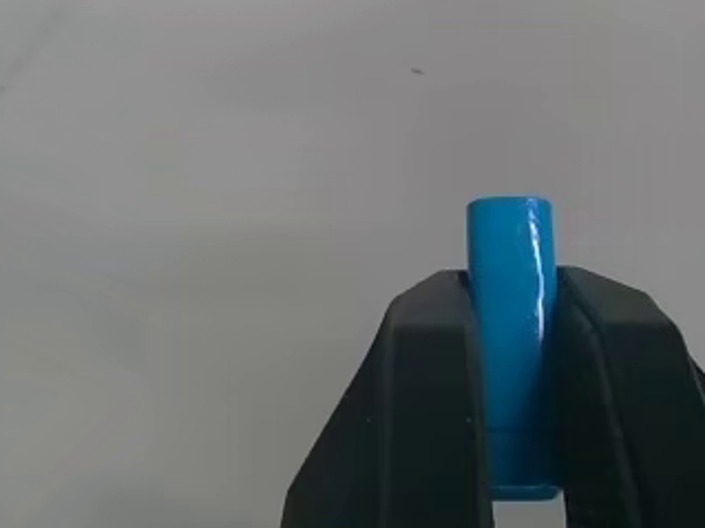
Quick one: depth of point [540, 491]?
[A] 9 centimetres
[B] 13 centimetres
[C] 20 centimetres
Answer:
A
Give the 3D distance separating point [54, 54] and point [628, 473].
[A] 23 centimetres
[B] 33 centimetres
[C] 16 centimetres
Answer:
A
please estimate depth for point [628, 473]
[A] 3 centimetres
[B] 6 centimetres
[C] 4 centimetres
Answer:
B
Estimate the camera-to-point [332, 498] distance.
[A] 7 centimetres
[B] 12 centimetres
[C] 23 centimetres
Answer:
A
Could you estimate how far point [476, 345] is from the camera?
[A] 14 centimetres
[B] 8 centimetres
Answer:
B
